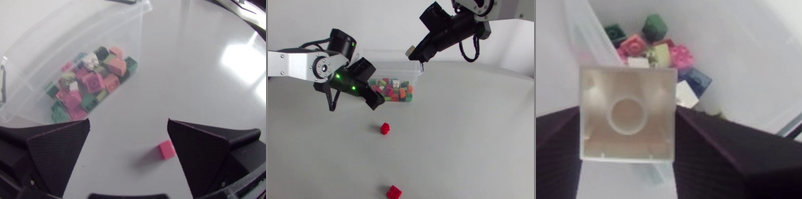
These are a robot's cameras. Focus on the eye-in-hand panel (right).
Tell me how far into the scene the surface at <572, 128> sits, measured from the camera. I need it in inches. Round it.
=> 3 inches
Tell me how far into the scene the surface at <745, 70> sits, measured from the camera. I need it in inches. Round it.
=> 14 inches
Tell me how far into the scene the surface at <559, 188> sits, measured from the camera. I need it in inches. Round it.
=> 3 inches
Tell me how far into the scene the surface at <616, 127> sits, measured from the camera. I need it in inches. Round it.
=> 4 inches
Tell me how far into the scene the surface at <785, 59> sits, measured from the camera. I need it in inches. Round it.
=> 12 inches
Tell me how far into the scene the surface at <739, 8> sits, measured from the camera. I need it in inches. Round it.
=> 13 inches
